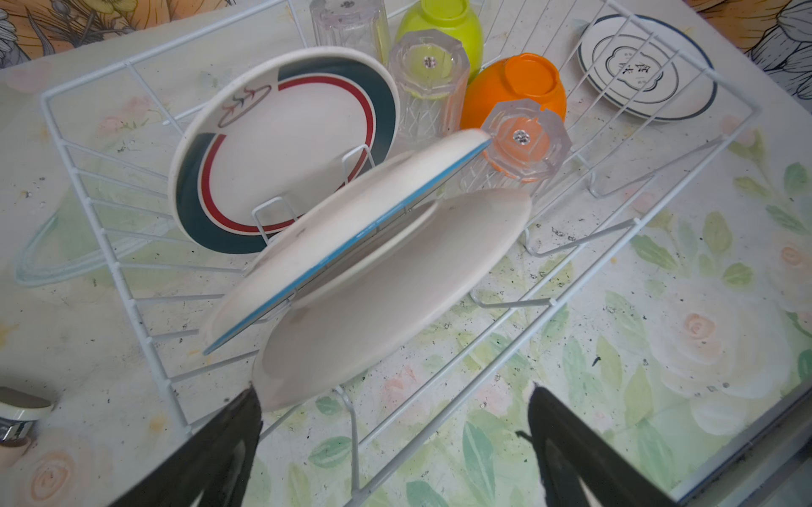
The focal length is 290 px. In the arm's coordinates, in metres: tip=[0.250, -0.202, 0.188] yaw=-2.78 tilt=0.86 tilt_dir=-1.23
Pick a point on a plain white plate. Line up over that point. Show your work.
Plain white plate: pixel (421, 293)
Spot straight below the gripper: (388, 385)
Offset right in the image ≈ 0.010 m
Offset up in the image ≈ 0.034 m
Image right, in the arm's axes = (cos(yaw), sin(yaw)) = (cos(-2.78), sin(-2.78)) = (-0.935, -0.354)
Image up, in the arm's axes = (-sin(yaw), cos(yaw)) = (0.354, -0.935)
Move = offset right × image right + offset up × image up = 0.010 × (-0.935, -0.354) + 0.034 × (0.354, -0.935) = (0.003, -0.035) m
Goal = tip + move = (0.250, -0.202) + (0.003, -0.035) = (0.253, -0.237) m
Length of the move = √(0.003² + (-0.035)²) = 0.035 m
Lined up to begin with (within 0.02 m)? 0.035 ≥ 0.02, so no
